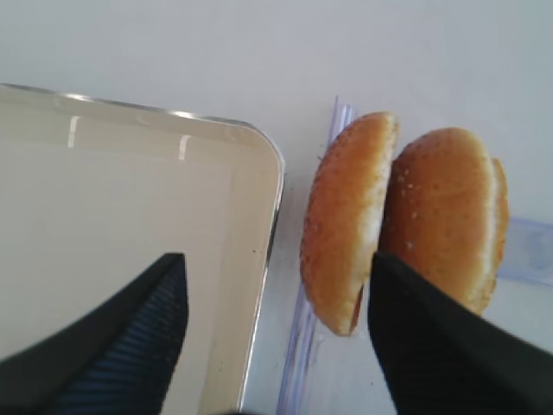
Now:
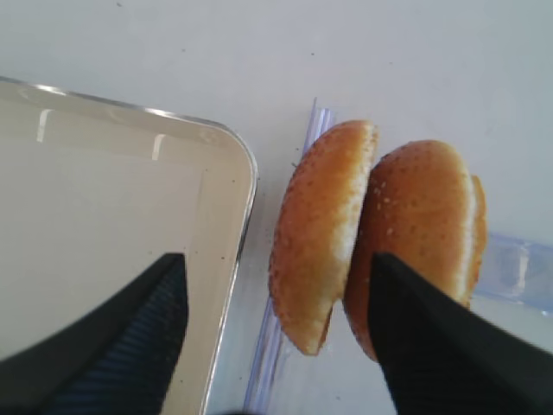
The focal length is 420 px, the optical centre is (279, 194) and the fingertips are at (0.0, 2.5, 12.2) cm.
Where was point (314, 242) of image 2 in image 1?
[343, 225]
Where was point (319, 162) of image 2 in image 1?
[343, 151]
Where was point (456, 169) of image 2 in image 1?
[476, 153]
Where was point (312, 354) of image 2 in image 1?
[345, 334]
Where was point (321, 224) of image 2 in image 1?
[349, 208]
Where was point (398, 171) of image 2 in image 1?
[420, 158]
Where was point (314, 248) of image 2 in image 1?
[342, 231]
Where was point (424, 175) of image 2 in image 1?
[446, 160]
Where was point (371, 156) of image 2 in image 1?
[393, 143]
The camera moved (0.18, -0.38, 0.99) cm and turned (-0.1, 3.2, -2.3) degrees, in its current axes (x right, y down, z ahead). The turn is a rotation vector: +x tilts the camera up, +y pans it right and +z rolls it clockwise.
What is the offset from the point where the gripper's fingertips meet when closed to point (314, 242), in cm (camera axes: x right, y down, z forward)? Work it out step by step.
In image 1: (343, 225)
Lens distortion: small
With the camera's turn undone = (343, 225) rotated by (0.1, -3.2, 2.3) degrees = (318, 226)
Disparity in y = 226 − 242 = -16 px
Pixels from centre = 226 − 194 = 32 px
Depth = (focal length × move down − pixels from centre × move ahead) / disparity = (420 × (-0.38) − 32 × 0.99) / (-16) = (-159.6 − 31.68) / (-16) = -191.28 / (-16) = 12.0 cm
Right of the camera = (x − centre x) × depth / focal length = (314 − 279) × 12.0 / 420 = 1.0 cm
Down from the camera = (y − centre y) × depth / focal length = (242 − 194) × 12.0 / 420 = 1.4 cm
From the fingertips = (right, down, depth) − fingertips = (1.0, 1.4, 12.0) − (0.0, 2.5, 12.2) = (1.0, -1.1, -0.2) cm
If I closed now, would that point be between the fingertips? maybe
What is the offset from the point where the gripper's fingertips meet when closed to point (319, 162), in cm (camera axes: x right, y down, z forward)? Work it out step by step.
In image 1: (343, 151)
Lens distortion: small
With the camera's turn undone = (343, 151) rotated by (0.1, -3.2, 2.3) degrees = (321, 153)
Disparity in y = 153 − 162 = -9 px, too small to triangulate
Depth ≈ 14.4 cm
Right of the camera = (x − centre x) × depth / focal length = (319 − 279) × 14.4 / 420 = 1.4 cm
Down from the camera = (y − centre y) × depth / focal length = (162 − 194) × 14.4 / 420 = -1.1 cm
From the fingertips = (right, down, depth) − fingertips = (1.4, -1.1, 14.4) − (0.0, 2.5, 12.2) = (1.4, -3.6, 2.2) cm
If I closed now, would that point be between the fingertips? no
